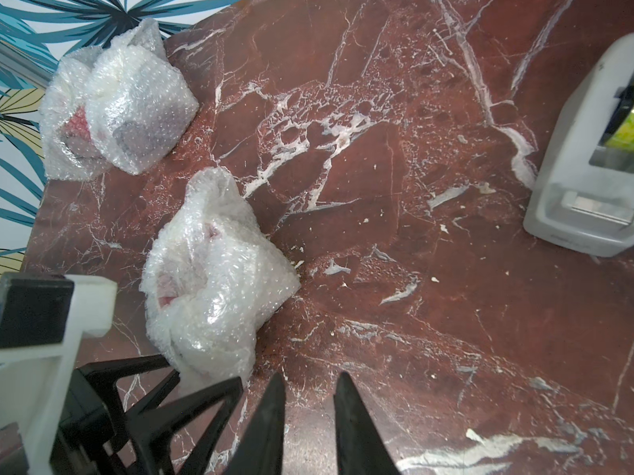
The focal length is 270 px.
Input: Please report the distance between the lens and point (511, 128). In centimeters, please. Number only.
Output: 22.3
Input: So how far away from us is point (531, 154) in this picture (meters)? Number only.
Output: 0.214
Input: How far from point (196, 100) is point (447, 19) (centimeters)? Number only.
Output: 31.5
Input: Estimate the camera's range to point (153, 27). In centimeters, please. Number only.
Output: 36.6
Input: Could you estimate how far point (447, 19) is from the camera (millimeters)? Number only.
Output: 267
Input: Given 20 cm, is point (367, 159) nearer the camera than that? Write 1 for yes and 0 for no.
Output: 0
